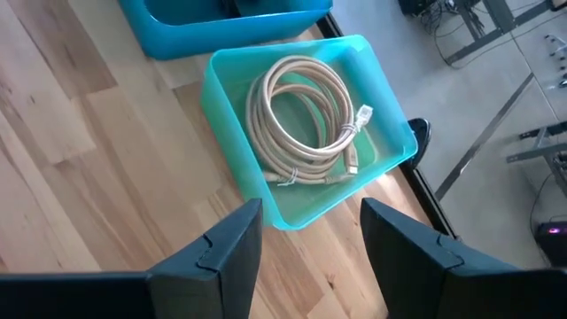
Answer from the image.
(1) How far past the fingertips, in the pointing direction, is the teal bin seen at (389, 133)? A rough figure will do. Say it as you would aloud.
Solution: thirty-two centimetres
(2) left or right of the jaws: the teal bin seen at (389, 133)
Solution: right
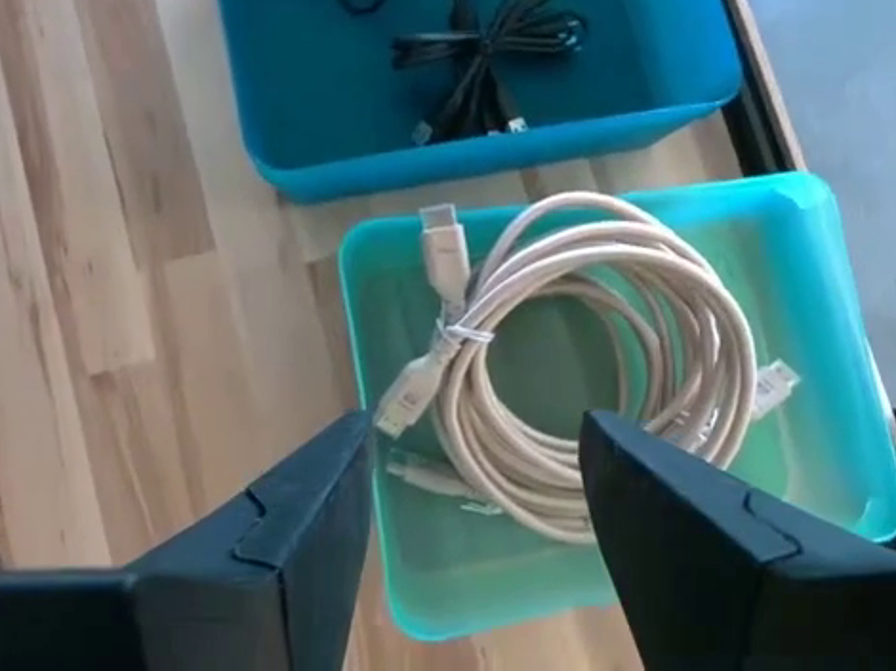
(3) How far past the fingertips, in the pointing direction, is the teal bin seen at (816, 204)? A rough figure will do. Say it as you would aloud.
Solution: twenty-three centimetres
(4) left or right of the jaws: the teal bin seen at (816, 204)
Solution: right
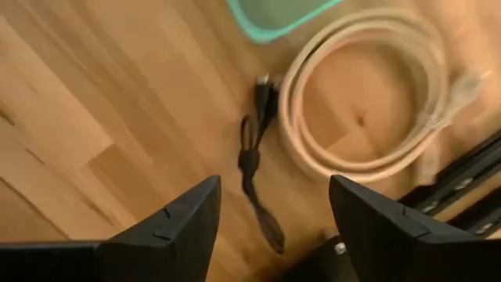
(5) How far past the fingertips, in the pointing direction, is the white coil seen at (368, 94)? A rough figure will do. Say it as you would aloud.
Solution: twelve centimetres
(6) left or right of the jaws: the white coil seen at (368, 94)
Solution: right
